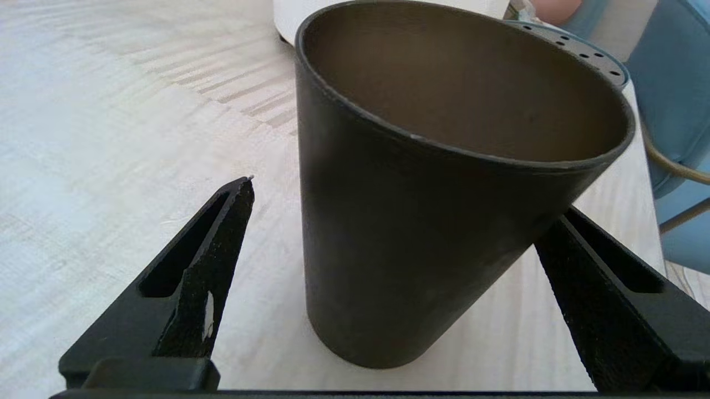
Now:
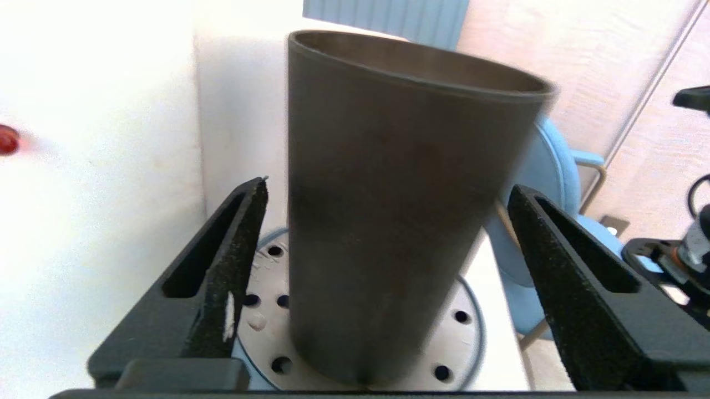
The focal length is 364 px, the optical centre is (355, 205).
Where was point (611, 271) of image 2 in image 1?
on the gripper
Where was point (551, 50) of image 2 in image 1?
out of view
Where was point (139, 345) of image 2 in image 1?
on the gripper
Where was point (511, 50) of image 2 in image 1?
out of view
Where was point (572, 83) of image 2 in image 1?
out of view
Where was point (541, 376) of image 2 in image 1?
hidden
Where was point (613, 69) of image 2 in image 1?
out of view
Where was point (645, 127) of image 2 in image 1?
out of view
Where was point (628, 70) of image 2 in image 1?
out of view
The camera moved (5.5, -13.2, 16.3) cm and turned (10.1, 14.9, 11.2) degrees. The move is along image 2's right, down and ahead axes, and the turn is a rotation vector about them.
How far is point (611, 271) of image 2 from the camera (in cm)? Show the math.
Match in image 1: it moves with the camera, so can't triangulate
Depth ≈ 8.9 cm
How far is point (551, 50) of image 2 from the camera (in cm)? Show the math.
Match in image 1: out of view, so can't triangulate
Depth ≈ 101.8 cm
